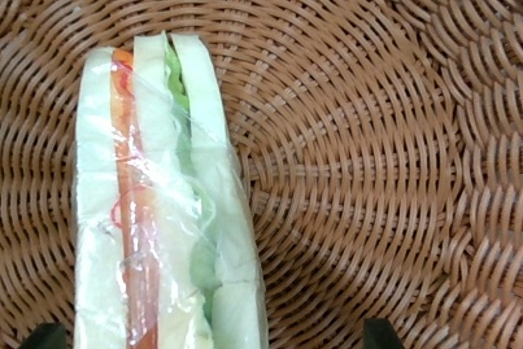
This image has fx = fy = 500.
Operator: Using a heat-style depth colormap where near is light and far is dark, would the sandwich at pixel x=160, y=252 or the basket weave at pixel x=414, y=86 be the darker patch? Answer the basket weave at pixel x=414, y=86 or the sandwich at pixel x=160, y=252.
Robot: the basket weave
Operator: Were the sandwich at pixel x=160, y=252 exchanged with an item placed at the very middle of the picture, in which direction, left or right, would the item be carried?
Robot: left
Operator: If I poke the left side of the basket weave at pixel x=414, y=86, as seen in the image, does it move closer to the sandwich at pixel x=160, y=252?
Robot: no
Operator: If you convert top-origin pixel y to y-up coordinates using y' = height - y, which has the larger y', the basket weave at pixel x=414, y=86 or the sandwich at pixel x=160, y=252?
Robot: the basket weave
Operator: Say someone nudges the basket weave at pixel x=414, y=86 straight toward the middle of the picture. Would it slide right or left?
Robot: left
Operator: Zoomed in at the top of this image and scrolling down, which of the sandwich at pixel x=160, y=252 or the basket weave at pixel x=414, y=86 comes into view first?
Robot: the basket weave
